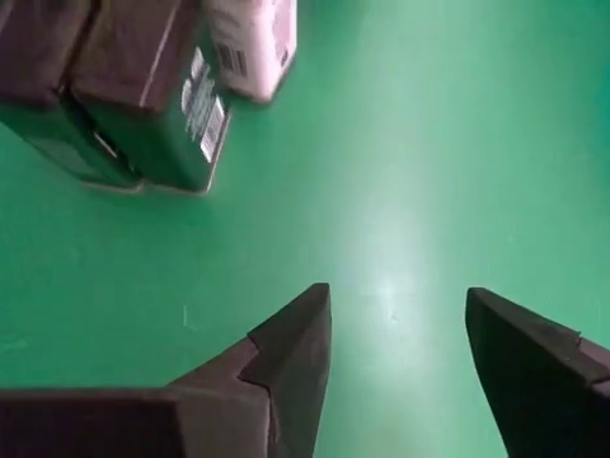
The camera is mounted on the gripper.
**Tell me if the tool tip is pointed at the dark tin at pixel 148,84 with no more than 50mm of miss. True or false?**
False.

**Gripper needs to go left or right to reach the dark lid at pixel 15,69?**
Left.

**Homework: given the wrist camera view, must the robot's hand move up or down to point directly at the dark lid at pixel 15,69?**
Up.

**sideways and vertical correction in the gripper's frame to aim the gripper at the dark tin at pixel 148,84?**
Left 86mm, up 53mm.

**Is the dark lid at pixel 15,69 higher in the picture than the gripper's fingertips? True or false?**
True.

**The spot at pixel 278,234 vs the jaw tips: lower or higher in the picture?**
Higher.

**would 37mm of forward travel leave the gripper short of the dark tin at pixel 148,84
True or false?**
True.

